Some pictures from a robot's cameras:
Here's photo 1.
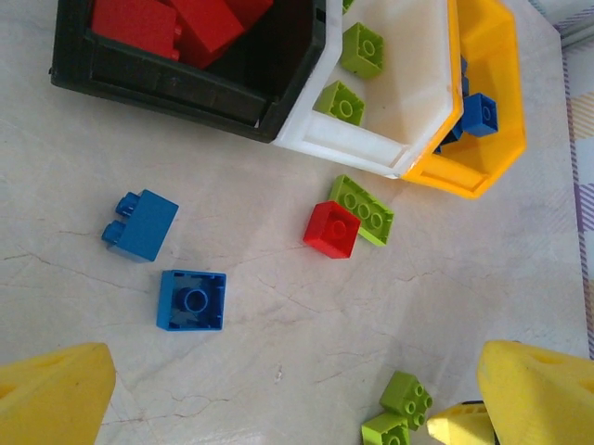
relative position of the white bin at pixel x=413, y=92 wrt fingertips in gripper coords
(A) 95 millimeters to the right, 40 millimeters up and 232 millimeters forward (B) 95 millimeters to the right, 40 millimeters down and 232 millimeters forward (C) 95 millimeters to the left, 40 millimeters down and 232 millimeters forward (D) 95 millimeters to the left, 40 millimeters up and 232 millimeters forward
A
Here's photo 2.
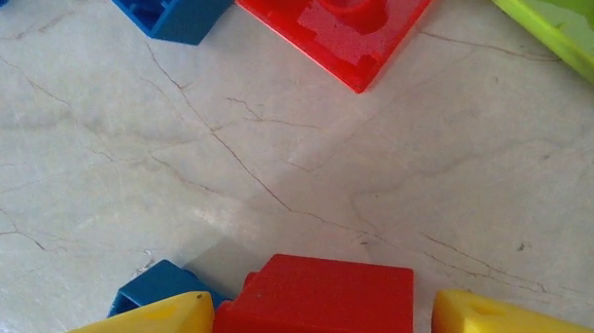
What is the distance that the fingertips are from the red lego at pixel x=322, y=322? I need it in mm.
14 millimeters
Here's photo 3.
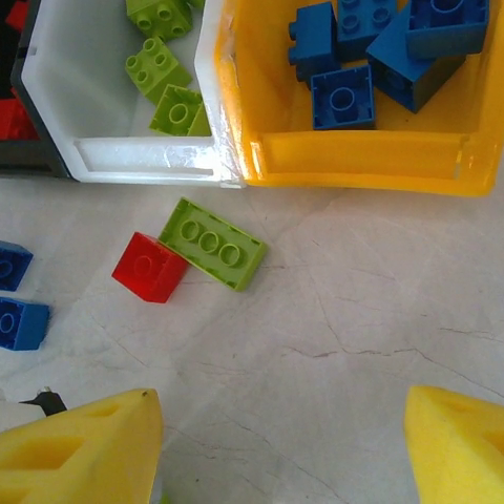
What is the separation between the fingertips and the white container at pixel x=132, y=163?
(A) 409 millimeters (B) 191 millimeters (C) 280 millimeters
B
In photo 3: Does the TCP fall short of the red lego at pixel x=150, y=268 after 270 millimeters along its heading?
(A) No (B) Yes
A
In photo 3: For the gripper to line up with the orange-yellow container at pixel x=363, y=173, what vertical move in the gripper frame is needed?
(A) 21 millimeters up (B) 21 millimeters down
A
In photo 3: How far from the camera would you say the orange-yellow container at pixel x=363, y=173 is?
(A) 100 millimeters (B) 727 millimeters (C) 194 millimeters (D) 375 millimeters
C
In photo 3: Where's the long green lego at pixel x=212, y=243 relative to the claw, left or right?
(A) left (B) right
A
